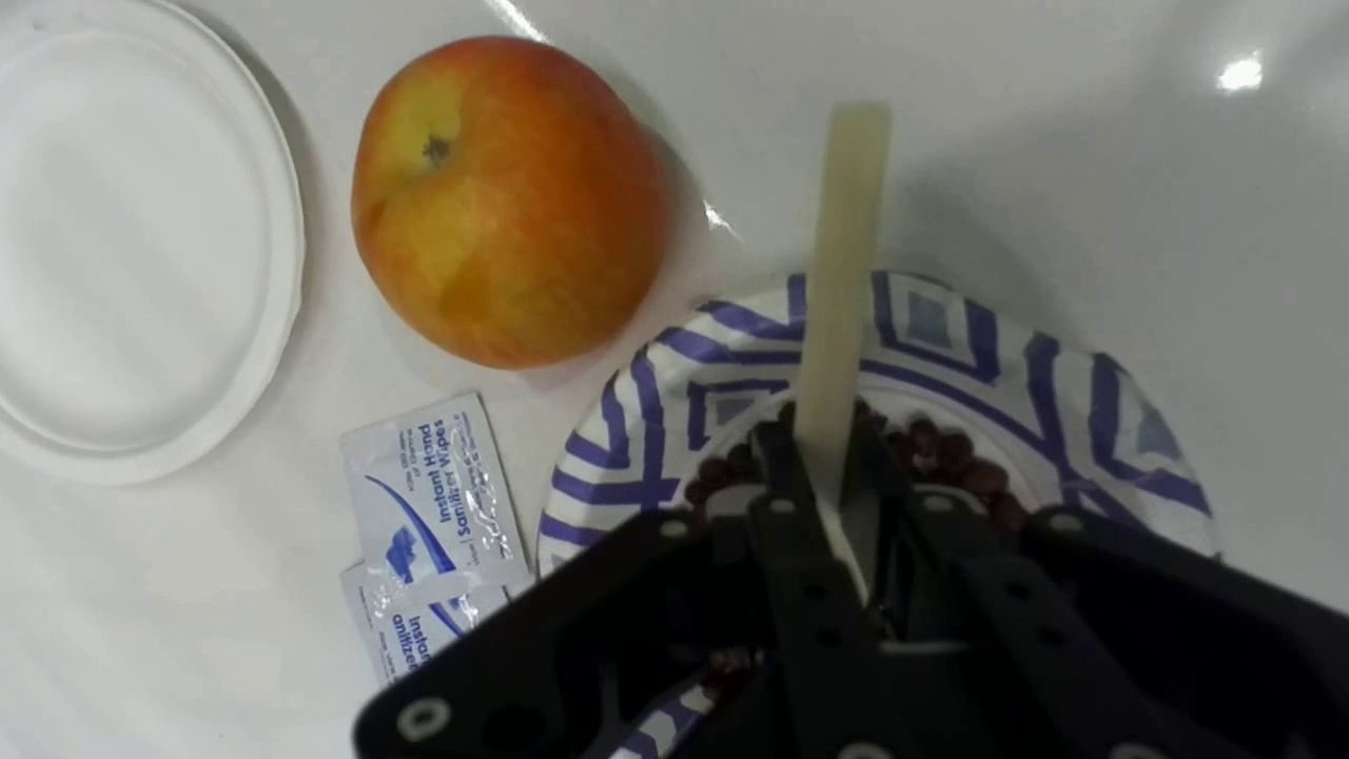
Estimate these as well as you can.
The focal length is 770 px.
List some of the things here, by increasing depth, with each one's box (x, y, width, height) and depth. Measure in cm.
red yellow apple: [351, 37, 322, 332], 15.5 cm
purple patterned paper bowl: [536, 272, 681, 485], 17.0 cm
red bean: [936, 432, 38, 43], 18.6 cm
red bean: [960, 461, 49, 39], 18.7 cm
red bean: [908, 417, 31, 42], 18.8 cm
red bean: [699, 458, 33, 32], 19.5 cm
hand wipe packet: [340, 393, 191, 207], 23.2 cm
hand wipe packet: [340, 563, 169, 123], 23.6 cm
white paper plate: [0, 0, 304, 484], 24.6 cm

